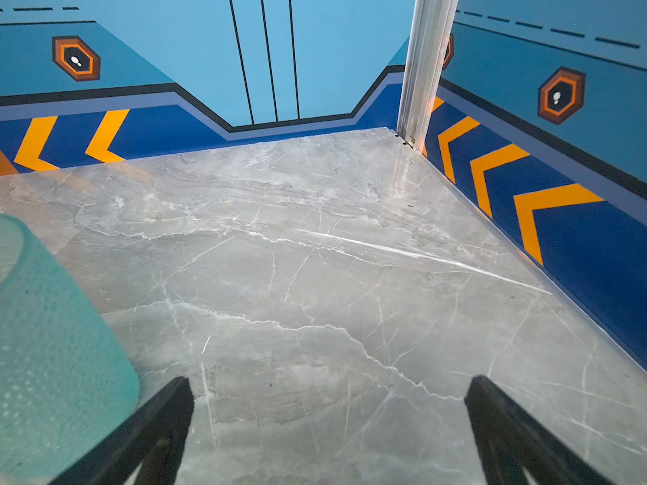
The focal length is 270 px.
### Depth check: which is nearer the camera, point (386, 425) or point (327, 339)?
Point (386, 425)

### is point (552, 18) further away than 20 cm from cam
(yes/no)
Yes

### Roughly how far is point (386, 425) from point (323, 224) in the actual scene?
17.6 cm

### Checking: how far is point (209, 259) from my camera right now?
25.6 cm

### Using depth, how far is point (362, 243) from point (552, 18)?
26.8 cm

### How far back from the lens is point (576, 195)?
25.3 cm

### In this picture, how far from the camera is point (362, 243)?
26.6 cm

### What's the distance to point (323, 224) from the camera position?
28.7 cm

